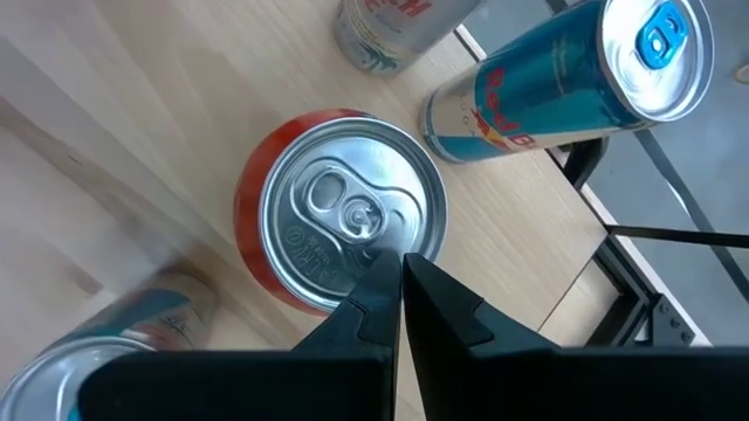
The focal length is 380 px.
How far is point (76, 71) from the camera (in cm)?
18.7
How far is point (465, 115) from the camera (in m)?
0.192
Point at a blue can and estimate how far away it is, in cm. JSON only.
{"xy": [550, 81], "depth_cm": 13.9}
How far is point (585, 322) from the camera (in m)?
0.345
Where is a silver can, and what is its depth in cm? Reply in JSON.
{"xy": [386, 23], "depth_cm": 17.4}
